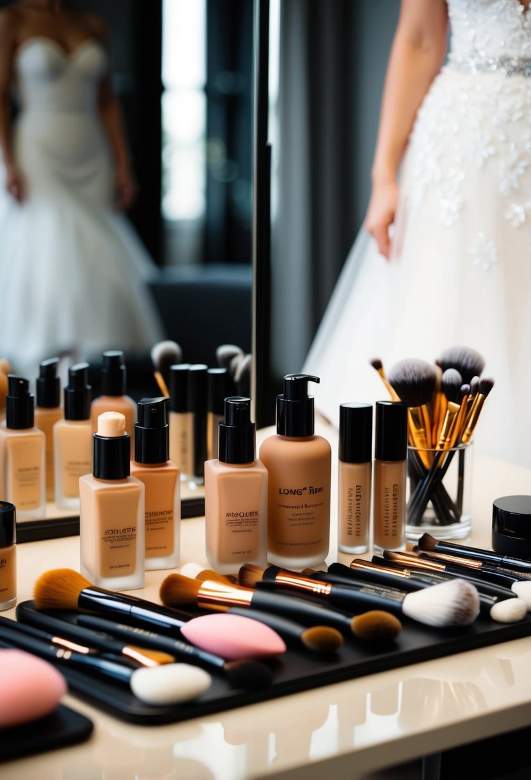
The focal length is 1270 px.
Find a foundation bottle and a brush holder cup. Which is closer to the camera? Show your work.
Foundation bottle: pixel (297, 481), depth ≈ 93.1 cm
Brush holder cup: pixel (439, 492), depth ≈ 103.3 cm
Comparison: 93.1 < 103.3
Answer: foundation bottle
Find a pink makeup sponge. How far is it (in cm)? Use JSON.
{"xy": [233, 636], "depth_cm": 77.5}
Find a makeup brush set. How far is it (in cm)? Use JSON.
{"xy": [438, 427], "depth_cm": 103.1}
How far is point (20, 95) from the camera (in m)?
1.30
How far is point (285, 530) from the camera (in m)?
0.94
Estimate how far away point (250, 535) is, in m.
0.93
